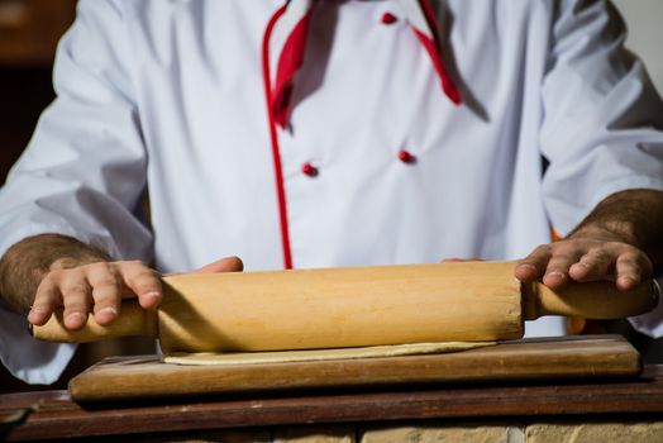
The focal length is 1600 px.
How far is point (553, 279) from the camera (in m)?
1.179
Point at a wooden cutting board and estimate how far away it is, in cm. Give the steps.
Position in the image: (363, 371)
Opposite edges: (70, 386), (637, 356)
Span in pixels = sqrt((637 - 70)^2 + (386 - 356)^2) = 568 px
Physical span ≈ 38.6 cm
Distance = focal length * physical span / span in pixels = 1600 * 38.6 / 568 = 108.7 cm
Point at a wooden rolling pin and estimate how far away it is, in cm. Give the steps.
Position in the image: (352, 308)
Opposite edges: (33, 333), (656, 293)
Span in pixels = sqrt((656 - 33)^2 + (333 - 293)^2) = 624 px
Physical span ≈ 46.0 cm
Distance = focal length * physical span / span in pixels = 1600 * 46.0 / 624 = 117.9 cm
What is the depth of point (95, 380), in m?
1.088
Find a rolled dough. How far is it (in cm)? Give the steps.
Position in the image: (319, 355)
Opposite edges: (165, 362), (494, 342)
Span in pixels = sqrt((494 - 165)^2 + (362 - 342)^2) = 330 px
Physical span ≈ 23.6 cm
Distance = focal length * physical span / span in pixels = 1600 * 23.6 / 330 = 114.4 cm
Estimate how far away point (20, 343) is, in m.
1.564
